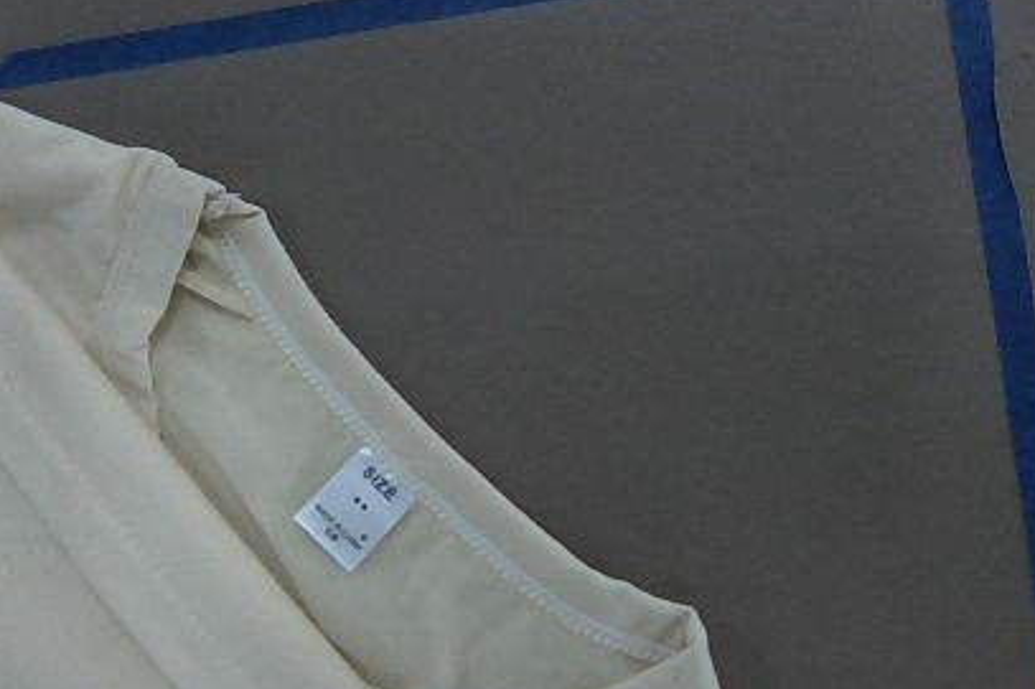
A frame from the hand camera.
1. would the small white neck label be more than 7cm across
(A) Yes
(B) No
(B)
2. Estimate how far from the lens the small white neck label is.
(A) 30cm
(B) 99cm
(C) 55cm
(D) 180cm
(A)
